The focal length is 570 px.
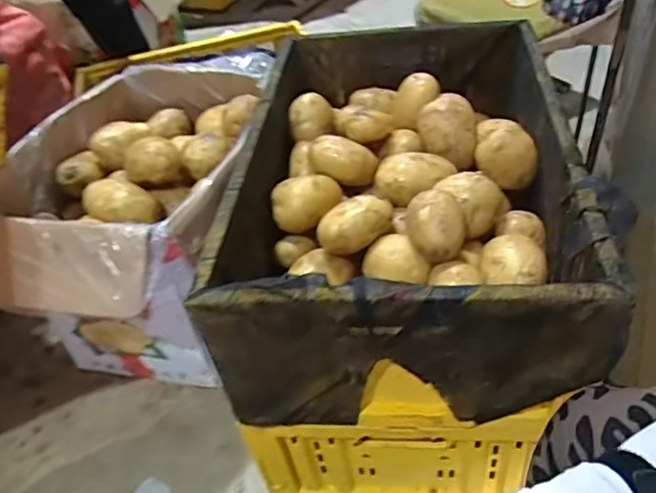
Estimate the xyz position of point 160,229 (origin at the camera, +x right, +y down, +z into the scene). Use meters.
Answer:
(-0.223, -0.023, 0.756)

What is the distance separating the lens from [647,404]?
0.381 metres

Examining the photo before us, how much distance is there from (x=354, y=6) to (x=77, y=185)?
1.607 meters

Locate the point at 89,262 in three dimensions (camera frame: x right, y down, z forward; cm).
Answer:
(-31.8, 2.2, 75.9)

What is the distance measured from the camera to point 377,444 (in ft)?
2.296

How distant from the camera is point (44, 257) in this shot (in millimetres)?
771

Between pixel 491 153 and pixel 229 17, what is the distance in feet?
6.325

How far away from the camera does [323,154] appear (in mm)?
787

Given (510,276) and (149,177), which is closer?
(510,276)

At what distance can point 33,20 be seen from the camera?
1.589 meters

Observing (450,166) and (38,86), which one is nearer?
(450,166)

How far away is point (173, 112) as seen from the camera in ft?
3.616

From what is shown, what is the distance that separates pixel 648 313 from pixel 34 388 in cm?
96.5

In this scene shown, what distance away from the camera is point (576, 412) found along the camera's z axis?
41.2 centimetres

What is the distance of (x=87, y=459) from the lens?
0.916 metres

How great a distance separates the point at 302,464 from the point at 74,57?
5.226 feet

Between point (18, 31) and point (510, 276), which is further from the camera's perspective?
point (18, 31)

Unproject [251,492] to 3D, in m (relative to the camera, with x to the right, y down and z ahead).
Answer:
(-0.115, 0.370, 0.853)

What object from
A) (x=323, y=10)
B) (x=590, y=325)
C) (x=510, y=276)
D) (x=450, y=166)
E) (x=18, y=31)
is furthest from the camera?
(x=323, y=10)

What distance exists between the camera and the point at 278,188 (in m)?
0.753

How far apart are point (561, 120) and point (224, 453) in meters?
0.693

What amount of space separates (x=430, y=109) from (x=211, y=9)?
6.096ft

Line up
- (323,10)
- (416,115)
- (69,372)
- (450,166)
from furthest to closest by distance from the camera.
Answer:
(323,10), (69,372), (416,115), (450,166)
